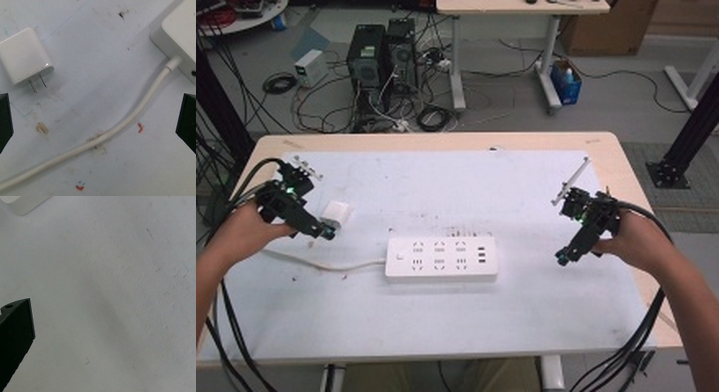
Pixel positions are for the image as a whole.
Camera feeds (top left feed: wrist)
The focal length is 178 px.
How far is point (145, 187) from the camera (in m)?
0.200
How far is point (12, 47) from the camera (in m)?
0.186
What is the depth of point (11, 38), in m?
0.186
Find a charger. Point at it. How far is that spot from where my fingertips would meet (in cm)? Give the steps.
Where the fingertips would meet: at (93, 109), depth: about 11.4 cm
Charger: at (23, 55), depth: about 18.5 cm
Ahead = object depth - fingertip depth = 18.5 - 11.4 = 7.1 cm
Right of the fingertips: about -6.6 cm
Down from the fingertips: about -5.2 cm
Straight-line distance = sqrt(ahead^2 + right^2 + down^2) = sqrt(7.1^2 + (-6.6)^2 + (-5.2)^2) = 11.0 cm
